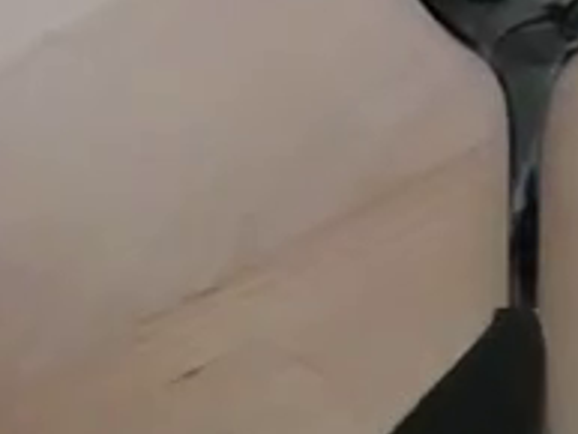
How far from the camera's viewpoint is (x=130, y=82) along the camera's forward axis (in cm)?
15.6

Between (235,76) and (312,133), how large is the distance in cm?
1.5

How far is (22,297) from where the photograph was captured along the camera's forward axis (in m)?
0.168

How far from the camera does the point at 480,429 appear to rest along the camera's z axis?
7.4 centimetres

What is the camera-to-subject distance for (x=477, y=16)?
0.422 feet

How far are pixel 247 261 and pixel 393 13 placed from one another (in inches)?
1.75

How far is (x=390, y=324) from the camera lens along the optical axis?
0.148 metres

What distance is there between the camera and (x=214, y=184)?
0.154 meters

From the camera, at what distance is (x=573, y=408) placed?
14.0 cm

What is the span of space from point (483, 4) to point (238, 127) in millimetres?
43

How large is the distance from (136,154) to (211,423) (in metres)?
0.044

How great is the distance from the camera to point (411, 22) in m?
0.139

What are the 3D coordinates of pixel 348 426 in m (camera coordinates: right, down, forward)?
(0.010, 0.033, 0.153)

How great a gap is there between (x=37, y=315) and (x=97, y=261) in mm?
15

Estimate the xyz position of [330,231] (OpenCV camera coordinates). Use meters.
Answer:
(0.007, 0.002, 0.149)

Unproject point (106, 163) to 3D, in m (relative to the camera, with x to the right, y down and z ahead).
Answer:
(-0.027, -0.009, 0.159)

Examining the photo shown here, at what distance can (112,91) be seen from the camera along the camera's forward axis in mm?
157
